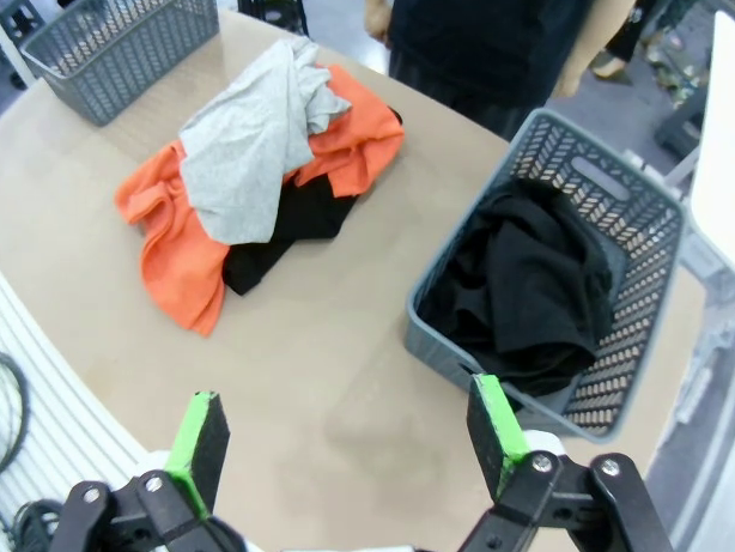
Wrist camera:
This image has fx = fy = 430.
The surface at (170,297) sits 44.9 centimetres from the camera.
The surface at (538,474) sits 8.8 centimetres from the camera.
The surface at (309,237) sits 48.9 centimetres from the camera.
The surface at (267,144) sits 42.5 centimetres from the camera.
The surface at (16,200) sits 51.8 centimetres from the camera.
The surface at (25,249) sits 48.9 centimetres from the camera.
